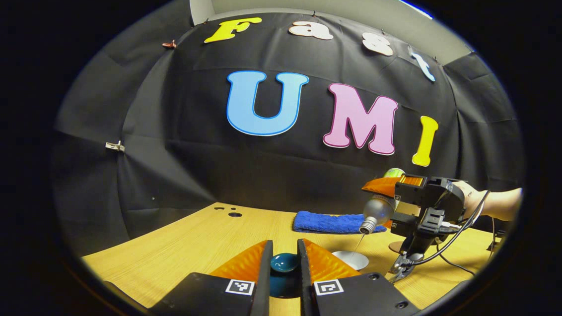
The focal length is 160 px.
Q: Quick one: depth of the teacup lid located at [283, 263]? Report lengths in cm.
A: 9.9cm.
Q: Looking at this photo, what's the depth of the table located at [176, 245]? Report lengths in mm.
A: 246mm.
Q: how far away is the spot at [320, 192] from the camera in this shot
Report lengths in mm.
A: 634mm.
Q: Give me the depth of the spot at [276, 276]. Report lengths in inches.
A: 3.5in.
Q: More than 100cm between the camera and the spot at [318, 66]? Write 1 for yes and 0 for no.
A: 0
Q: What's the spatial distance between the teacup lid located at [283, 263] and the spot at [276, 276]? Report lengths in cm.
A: 1.4cm.
